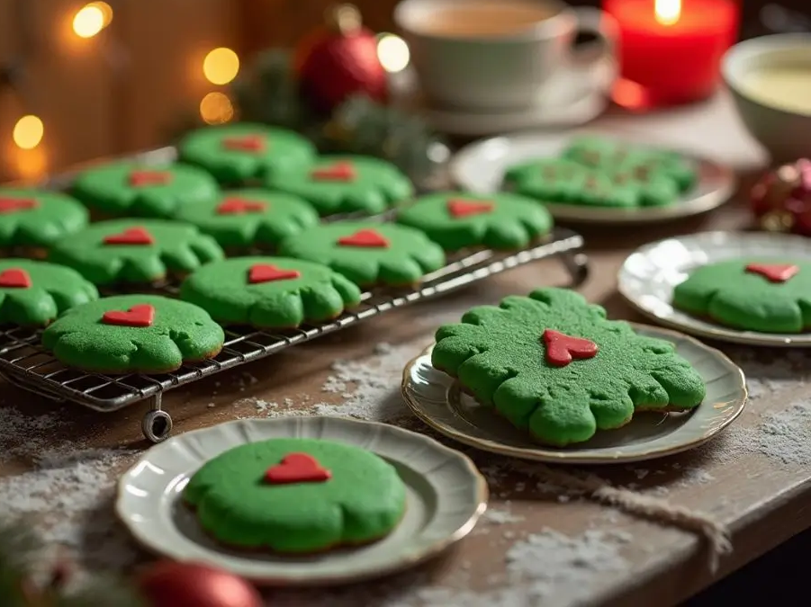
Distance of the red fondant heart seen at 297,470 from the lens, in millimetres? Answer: 802 mm
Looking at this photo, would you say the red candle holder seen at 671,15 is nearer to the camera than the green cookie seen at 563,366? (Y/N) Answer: N
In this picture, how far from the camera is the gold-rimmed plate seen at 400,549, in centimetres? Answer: 78.1 cm
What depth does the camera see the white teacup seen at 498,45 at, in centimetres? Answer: 119.9 cm
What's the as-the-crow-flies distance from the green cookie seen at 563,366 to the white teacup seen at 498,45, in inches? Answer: 14.5 in
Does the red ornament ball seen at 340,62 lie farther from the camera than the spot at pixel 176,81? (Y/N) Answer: N
